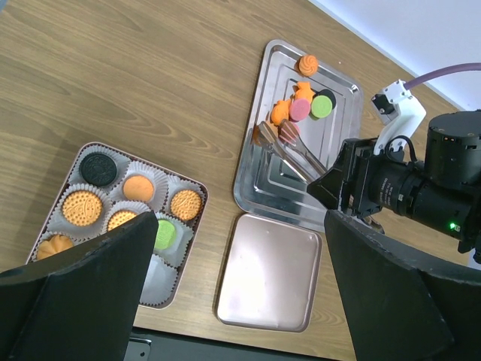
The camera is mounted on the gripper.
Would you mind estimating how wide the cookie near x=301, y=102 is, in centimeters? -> Approximately 4.3 centimeters.
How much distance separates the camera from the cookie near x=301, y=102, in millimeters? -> Approximately 566 millimeters.
